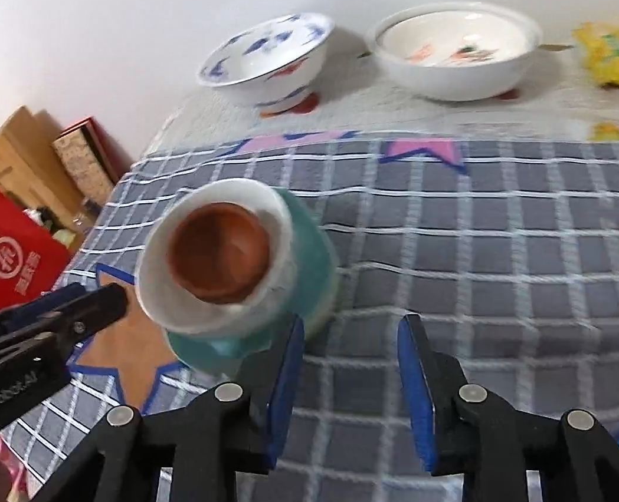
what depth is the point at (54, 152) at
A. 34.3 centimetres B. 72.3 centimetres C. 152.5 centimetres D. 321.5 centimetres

B. 72.3 centimetres

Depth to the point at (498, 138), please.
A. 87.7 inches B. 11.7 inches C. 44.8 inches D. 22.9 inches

B. 11.7 inches

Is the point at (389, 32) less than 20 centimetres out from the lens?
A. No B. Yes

A. No

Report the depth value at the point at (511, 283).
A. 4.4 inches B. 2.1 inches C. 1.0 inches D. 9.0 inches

D. 9.0 inches

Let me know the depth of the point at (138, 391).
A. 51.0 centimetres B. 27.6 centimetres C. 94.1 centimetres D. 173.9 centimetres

B. 27.6 centimetres

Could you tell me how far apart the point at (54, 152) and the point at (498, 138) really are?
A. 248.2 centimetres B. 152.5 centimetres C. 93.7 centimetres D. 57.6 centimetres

C. 93.7 centimetres

